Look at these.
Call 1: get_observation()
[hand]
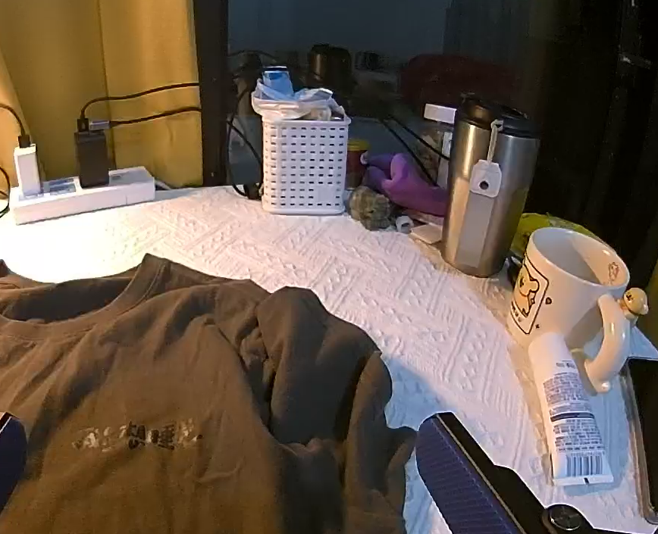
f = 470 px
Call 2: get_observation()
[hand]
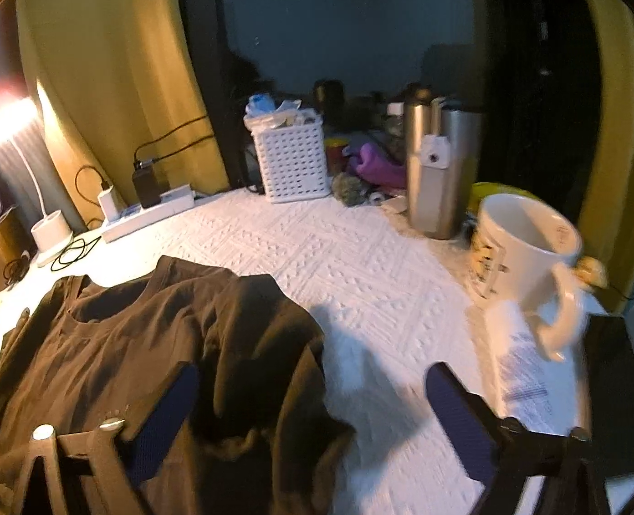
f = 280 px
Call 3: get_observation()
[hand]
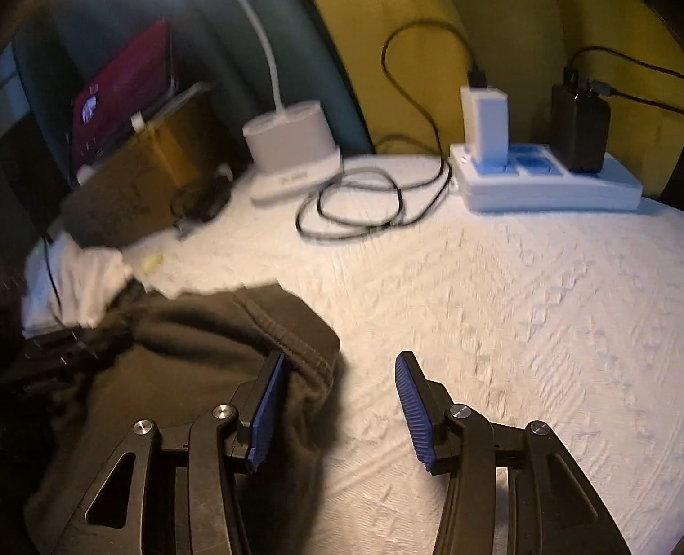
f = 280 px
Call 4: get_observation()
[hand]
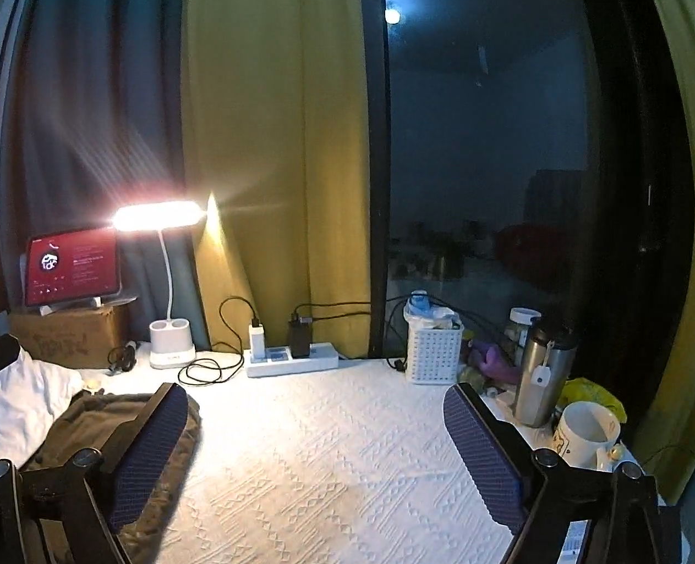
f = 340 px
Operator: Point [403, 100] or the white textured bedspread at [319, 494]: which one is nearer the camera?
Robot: white textured bedspread at [319, 494]
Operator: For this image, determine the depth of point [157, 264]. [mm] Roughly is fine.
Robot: 620
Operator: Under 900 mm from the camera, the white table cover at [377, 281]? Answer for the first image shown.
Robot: yes
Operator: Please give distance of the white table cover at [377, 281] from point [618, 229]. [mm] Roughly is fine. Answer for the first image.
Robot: 656
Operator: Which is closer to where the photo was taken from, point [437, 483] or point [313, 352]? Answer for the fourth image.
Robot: point [437, 483]
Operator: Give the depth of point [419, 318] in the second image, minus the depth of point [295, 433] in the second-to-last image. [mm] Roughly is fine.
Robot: 117
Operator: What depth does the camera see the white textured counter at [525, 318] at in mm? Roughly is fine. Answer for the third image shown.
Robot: 124
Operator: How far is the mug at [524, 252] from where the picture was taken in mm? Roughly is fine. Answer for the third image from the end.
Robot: 160
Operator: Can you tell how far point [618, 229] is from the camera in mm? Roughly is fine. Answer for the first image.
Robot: 800
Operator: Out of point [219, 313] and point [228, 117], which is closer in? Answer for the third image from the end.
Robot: point [219, 313]
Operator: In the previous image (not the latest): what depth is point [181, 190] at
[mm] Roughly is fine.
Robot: 268
